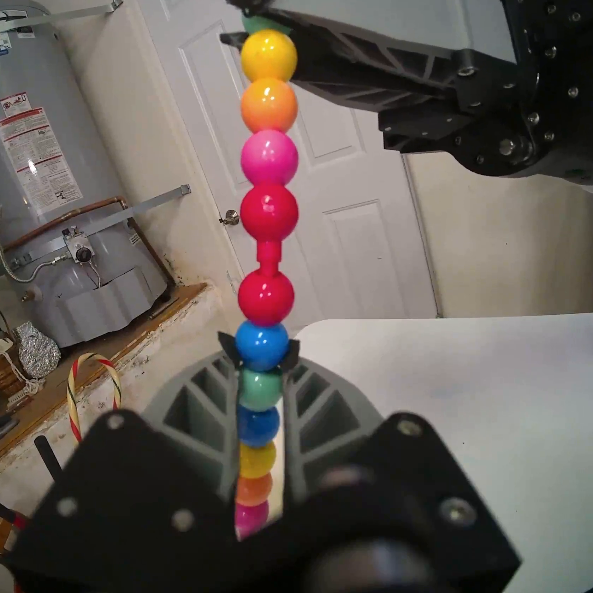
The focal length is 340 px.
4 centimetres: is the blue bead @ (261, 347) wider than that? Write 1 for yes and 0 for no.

0

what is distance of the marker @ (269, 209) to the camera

11.4 centimetres

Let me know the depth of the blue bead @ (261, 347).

12.0 centimetres

